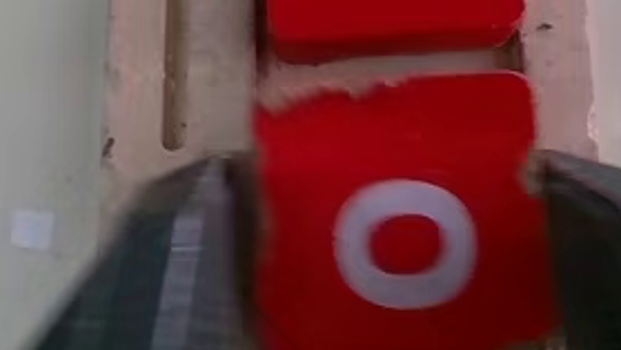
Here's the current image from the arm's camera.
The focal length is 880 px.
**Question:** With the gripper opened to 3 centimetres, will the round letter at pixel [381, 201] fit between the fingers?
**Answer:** Yep

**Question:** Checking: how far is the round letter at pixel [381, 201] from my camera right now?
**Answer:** 91 millimetres

